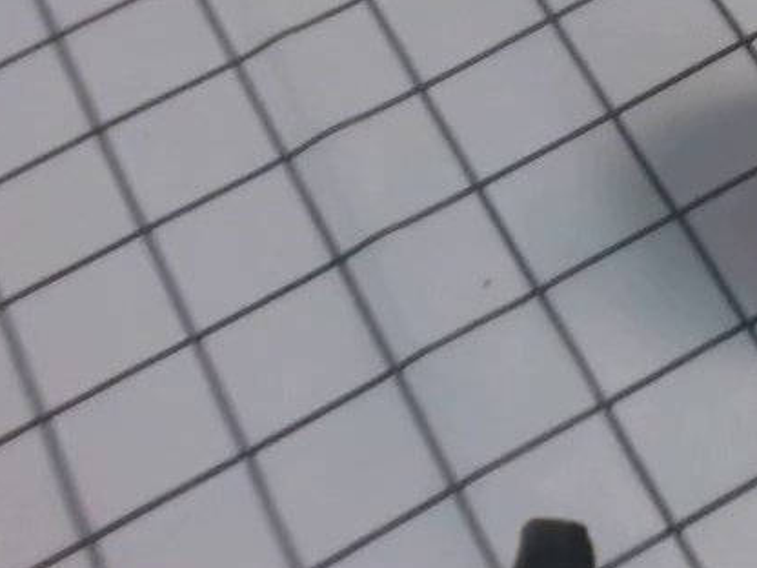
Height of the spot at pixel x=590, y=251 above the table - 0 mm
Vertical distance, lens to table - 313 mm
